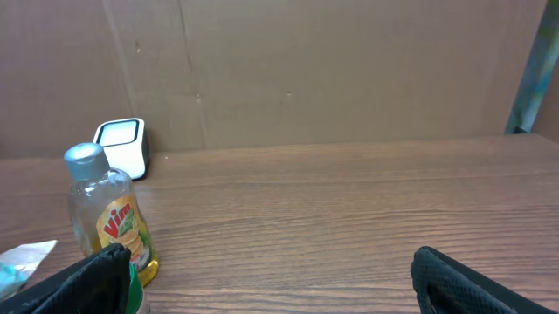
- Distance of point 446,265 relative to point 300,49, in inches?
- Approximately 20.8 in
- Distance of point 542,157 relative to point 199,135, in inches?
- Approximately 26.6 in
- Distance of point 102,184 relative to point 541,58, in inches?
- Approximately 30.2 in
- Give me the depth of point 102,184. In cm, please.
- Approximately 26.1 cm
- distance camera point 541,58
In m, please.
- Approximately 0.548 m
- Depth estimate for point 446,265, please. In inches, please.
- Approximately 3.1 in
